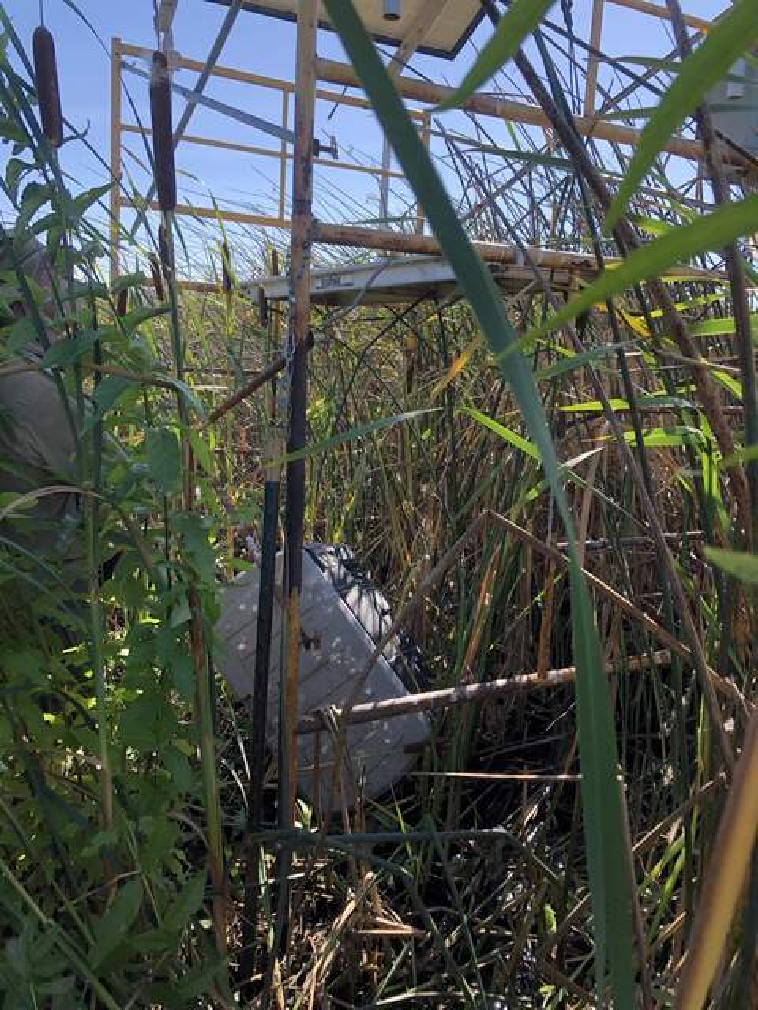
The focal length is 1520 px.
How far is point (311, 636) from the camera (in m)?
4.044
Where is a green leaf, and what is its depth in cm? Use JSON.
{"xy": [352, 434], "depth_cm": 224.3}
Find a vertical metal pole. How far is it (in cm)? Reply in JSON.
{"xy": [259, 654], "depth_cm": 315.3}
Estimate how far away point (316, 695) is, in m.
4.057
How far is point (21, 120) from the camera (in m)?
2.583
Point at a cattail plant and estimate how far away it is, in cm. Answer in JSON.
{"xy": [188, 469], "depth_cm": 290.0}
